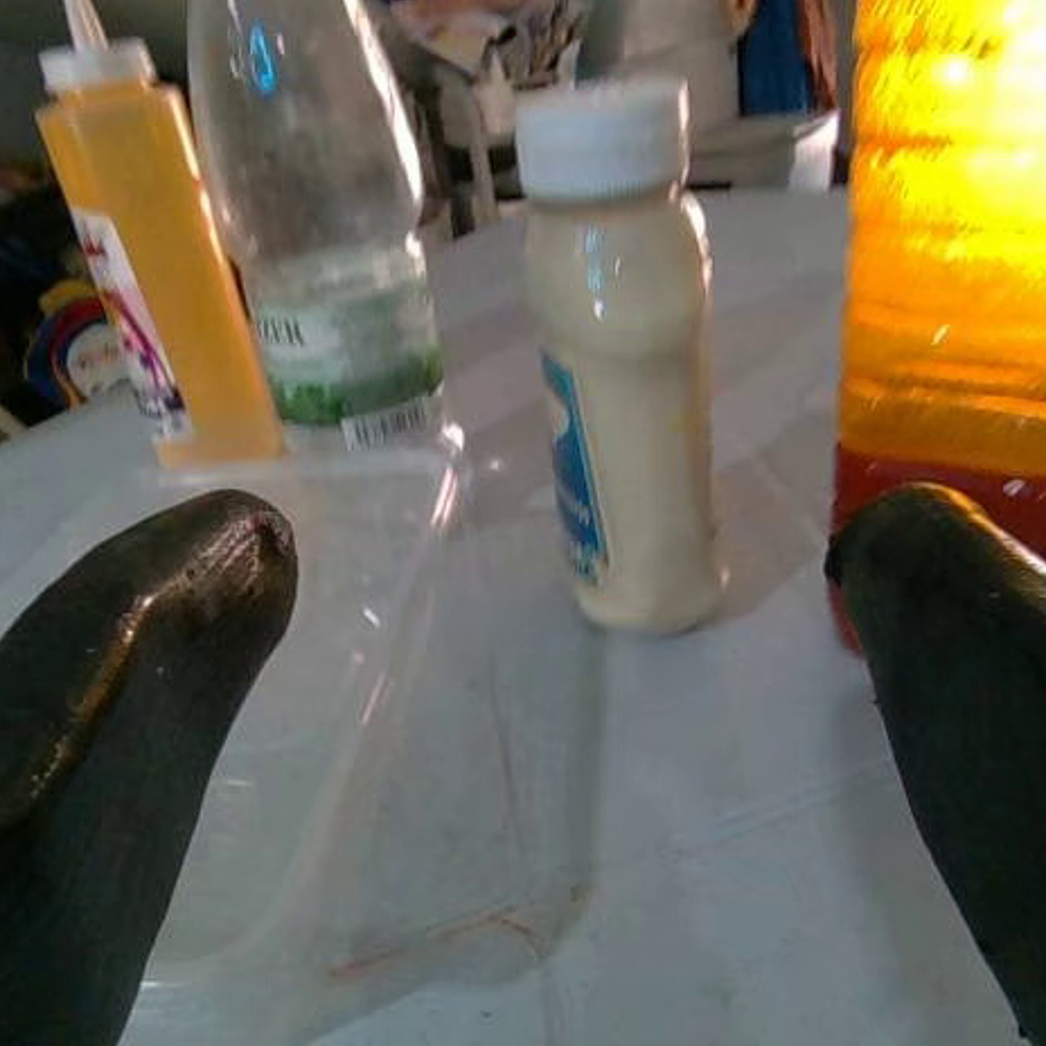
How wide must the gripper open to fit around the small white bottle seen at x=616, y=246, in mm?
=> About 40 mm, judging by the image.
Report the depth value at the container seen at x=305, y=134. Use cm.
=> The container seen at x=305, y=134 sits about 26.2 cm away.
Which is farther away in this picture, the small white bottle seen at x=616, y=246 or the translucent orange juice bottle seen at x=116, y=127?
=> The translucent orange juice bottle is the more distant one.
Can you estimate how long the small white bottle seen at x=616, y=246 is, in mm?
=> 136 mm or so.
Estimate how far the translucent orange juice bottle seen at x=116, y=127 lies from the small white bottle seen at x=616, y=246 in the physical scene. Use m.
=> It's about 0.217 m.
